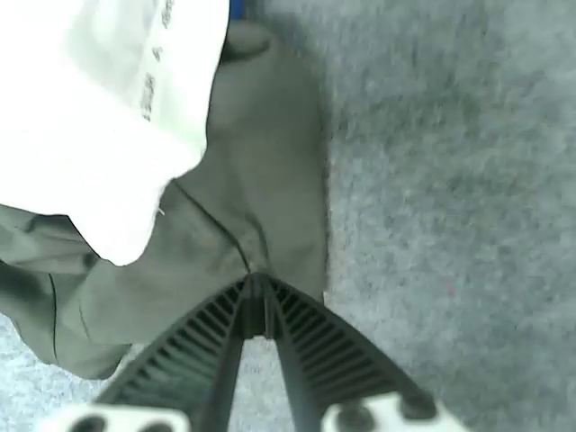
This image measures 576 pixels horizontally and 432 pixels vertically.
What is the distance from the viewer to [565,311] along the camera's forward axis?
0.212m

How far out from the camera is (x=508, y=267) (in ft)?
0.691

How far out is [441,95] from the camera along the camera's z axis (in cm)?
19.9

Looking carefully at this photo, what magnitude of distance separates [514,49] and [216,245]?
168 mm

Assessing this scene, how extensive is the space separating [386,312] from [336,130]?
101 mm

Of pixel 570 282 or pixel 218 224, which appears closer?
pixel 218 224

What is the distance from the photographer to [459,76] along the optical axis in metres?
0.197

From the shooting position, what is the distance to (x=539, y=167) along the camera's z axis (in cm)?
20.1

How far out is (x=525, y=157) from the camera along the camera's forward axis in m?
0.201

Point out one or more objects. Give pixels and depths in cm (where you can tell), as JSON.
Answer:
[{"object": "olive-grey shirt", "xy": [226, 207], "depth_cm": 18.0}, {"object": "white shirt", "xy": [109, 108]}]

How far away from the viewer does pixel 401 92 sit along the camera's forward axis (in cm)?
19.9

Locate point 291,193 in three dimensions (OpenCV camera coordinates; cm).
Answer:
(0.2, -1.1, 19.2)

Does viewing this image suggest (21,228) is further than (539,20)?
No

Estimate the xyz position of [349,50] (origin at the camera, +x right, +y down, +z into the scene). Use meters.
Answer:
(0.031, -0.081, 0.198)

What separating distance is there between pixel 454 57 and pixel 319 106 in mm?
68

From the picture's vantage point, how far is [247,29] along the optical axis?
16.2 cm

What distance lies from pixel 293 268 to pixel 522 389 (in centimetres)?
14.4

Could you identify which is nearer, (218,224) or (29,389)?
(218,224)
